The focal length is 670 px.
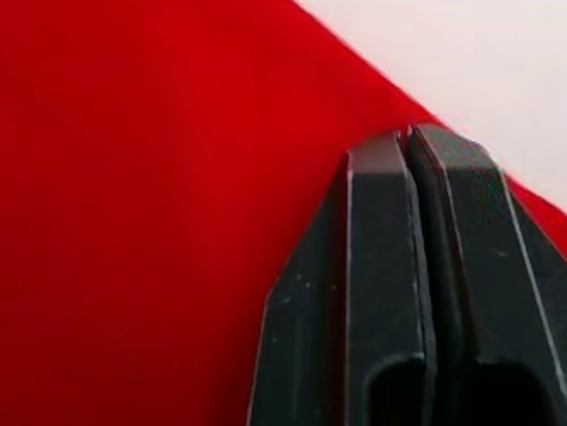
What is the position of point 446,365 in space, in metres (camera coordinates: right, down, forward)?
(0.014, 0.013, 0.058)

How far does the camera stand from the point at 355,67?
0.109 metres

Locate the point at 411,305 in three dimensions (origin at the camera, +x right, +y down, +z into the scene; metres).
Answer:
(0.011, 0.008, 0.059)

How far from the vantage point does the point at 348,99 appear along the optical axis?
0.350 ft

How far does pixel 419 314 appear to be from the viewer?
0.059 meters

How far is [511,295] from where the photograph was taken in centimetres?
5.9

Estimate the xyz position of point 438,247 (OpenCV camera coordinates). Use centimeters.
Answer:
(1.5, 0.3, 6.5)

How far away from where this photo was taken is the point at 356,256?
63 millimetres

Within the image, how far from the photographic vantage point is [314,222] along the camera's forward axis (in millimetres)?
72

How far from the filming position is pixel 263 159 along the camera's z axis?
0.100 metres

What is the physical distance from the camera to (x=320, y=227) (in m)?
0.072

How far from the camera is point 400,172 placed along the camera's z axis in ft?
0.234
